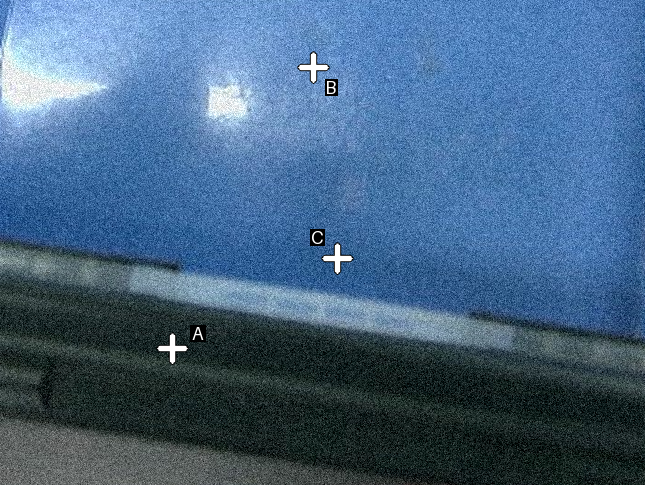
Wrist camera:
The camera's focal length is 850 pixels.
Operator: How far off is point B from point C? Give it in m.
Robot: 0.082m.
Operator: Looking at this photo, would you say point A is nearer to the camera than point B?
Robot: Yes.
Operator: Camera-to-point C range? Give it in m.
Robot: 0.356m.
